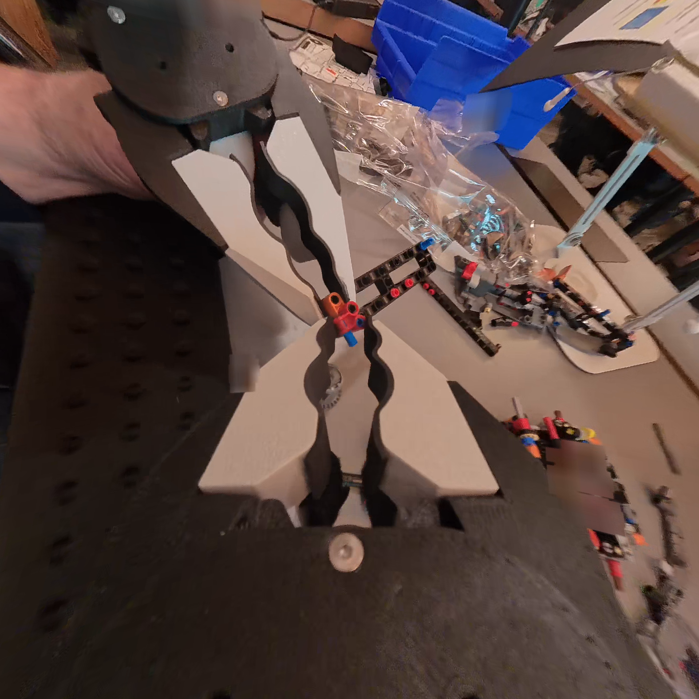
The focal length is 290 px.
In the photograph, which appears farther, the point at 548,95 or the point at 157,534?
the point at 548,95

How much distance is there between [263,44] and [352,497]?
23.9cm

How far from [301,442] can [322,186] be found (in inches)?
5.08

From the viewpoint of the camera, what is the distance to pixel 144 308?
0.576 feet

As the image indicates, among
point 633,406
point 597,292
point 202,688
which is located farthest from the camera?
point 597,292

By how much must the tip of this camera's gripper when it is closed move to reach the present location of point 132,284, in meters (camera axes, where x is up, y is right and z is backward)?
(0.025, -0.134, -0.028)

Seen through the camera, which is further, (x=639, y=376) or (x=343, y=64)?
(x=343, y=64)

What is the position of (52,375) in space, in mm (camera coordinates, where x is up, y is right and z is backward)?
(-13, -149, -147)

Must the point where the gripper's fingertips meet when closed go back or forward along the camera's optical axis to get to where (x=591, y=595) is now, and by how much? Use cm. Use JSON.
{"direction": "back", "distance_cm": 10.4}

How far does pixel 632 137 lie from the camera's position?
1.30m

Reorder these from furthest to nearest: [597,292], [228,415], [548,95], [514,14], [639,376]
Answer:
[514,14] → [548,95] → [597,292] → [639,376] → [228,415]

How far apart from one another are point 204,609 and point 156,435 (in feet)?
0.42

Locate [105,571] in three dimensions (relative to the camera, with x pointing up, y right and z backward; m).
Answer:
(-0.038, -0.042, -0.051)

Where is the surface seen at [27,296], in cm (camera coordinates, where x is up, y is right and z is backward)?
(4.4, -27.0, -24.5)

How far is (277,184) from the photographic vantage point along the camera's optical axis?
0.15 m

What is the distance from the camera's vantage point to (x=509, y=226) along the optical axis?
30.9 cm

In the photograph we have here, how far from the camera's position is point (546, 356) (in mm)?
301

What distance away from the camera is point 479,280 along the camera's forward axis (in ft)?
0.94

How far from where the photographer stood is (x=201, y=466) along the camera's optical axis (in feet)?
0.22

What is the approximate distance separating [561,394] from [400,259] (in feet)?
0.71

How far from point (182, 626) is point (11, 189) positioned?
10.91 inches

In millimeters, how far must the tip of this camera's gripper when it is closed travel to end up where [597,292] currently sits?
406

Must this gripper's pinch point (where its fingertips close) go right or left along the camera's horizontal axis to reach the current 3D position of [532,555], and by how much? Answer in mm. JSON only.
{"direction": "right", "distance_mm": 32}

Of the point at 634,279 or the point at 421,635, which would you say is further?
the point at 634,279

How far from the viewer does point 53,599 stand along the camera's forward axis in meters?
0.11

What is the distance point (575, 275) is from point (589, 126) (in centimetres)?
211.9

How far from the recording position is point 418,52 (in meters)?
0.55
